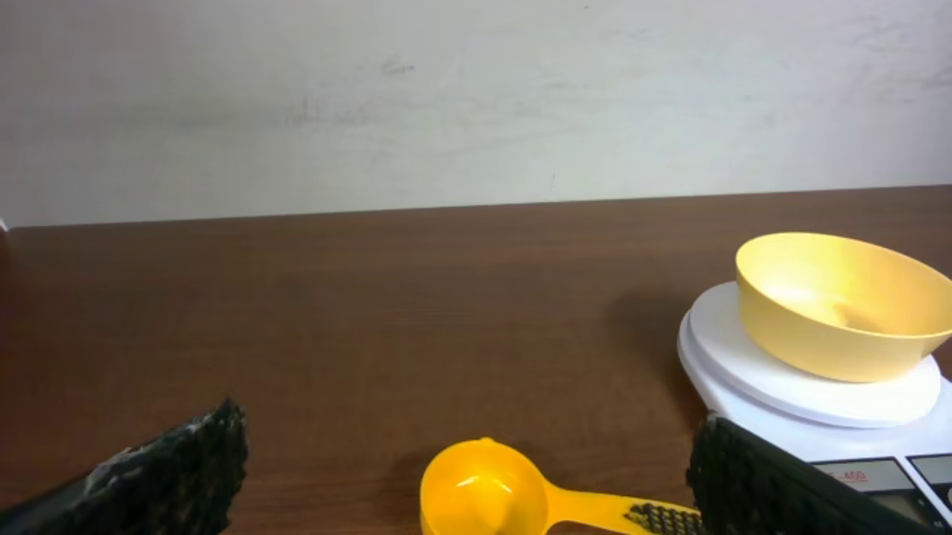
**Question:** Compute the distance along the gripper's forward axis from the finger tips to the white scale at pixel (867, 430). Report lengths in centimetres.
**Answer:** About 13.3 centimetres along the axis.

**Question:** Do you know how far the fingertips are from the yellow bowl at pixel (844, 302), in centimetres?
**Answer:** Around 36.0 centimetres, I'd say.

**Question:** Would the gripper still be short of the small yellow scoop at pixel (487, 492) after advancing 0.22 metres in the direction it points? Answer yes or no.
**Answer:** No.

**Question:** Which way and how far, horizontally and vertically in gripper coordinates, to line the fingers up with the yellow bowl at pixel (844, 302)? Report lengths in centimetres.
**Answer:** Move the gripper 26.3 centimetres to the right and 10.0 centimetres down.

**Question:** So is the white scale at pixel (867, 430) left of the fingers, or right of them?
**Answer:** That's right.

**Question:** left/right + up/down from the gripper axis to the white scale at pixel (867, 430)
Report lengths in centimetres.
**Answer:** To line the gripper up with the white scale at pixel (867, 430) in its own frame, it should move 22.3 centimetres to the right and 13.0 centimetres down.

